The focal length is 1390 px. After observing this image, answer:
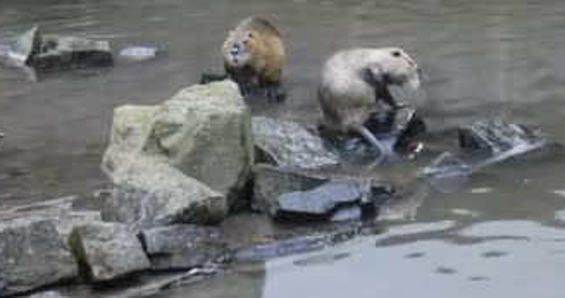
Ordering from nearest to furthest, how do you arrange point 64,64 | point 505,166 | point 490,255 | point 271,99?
1. point 490,255
2. point 505,166
3. point 271,99
4. point 64,64

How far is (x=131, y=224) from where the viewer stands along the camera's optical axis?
630 cm

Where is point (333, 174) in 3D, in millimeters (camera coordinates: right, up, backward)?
(265, -135, -7232)

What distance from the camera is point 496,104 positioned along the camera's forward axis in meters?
8.47

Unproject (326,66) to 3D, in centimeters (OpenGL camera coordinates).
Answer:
(26, 49, -822)

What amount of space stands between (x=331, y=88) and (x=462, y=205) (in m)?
1.67

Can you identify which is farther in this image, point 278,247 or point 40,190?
point 40,190

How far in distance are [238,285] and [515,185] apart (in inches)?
67.8

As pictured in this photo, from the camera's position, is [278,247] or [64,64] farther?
[64,64]

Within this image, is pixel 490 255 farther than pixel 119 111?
No

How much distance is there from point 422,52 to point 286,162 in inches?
122

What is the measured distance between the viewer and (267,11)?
1301 cm

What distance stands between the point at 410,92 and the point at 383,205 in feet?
6.33

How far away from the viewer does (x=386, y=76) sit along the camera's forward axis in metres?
8.09

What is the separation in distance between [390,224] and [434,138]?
157 cm

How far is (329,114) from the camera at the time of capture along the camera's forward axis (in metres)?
8.09

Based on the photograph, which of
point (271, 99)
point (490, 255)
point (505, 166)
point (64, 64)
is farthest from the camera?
point (64, 64)

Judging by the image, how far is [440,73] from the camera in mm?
9450

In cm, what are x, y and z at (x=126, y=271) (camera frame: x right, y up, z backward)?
(-65, -51, -584)

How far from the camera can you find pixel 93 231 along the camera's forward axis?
5.93 m

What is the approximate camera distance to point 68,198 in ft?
23.6

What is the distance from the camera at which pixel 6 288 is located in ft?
19.0

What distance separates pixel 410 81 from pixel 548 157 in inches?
47.9
